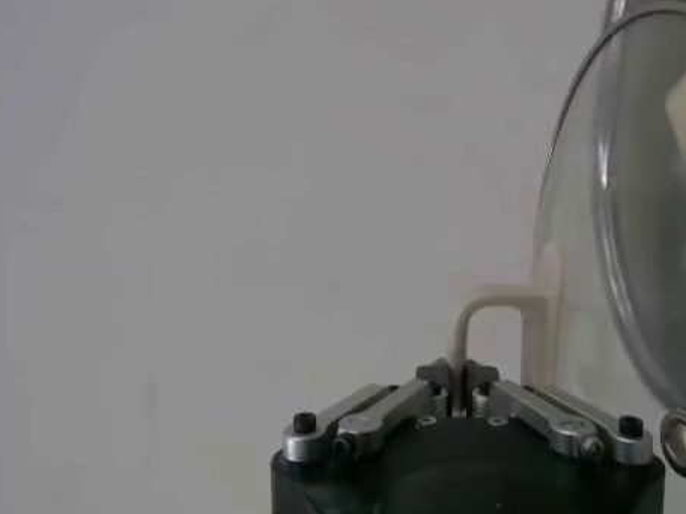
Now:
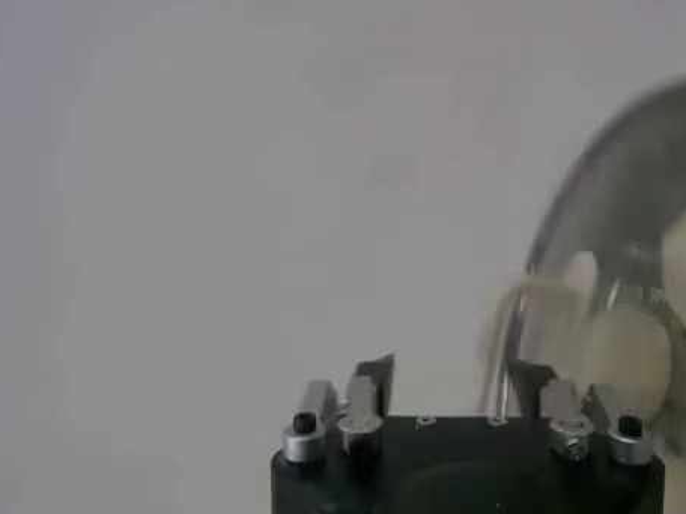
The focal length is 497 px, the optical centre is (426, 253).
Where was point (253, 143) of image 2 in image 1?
[273, 27]
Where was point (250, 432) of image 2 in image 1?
[348, 316]
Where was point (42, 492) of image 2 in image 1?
[182, 404]
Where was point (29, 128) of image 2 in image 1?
[65, 72]
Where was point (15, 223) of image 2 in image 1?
[83, 166]
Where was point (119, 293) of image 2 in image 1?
[192, 211]
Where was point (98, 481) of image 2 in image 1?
[225, 387]
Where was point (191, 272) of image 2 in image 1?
[251, 174]
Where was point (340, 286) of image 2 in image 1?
[399, 152]
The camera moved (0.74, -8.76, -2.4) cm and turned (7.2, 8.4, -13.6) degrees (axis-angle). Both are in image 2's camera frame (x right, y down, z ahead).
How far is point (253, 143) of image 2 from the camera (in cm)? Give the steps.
Same point in image 1: (273, 27)
Lens distortion: small
Corrected for the turn = (273, 27) rotated by (-7.2, -8.4, 13.6) degrees = (252, 52)
Parallax in y = 52 - 143 = -91 px
Pixels from centre = 52 - 253 = -201 px
Depth = (focal length * move down - pixels from centre * move ahead) / parallax = (497 * (-8.76) - (-201) * (-2.4)) / (-91) = (-4353.72 - 482.4) / (-91) = -4836.12 / (-91) = 53.1 cm
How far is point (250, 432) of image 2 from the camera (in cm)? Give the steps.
Same point in image 1: (348, 316)
Lens distortion: small
Corrected for the turn = (348, 316) rotated by (-7.2, -8.4, 13.6) degrees = (248, 353)
Parallax in y = 353 - 432 = -79 px
Pixels from centre = 353 - 253 = 100 px
Depth = (focal length * move down - pixels from centre * move ahead) / parallax = (497 * (-8.76) - 100 * (-2.4)) / (-79) = (-4353.72 - (-240)) / (-79) = -4113.72 / (-79) = 52.1 cm
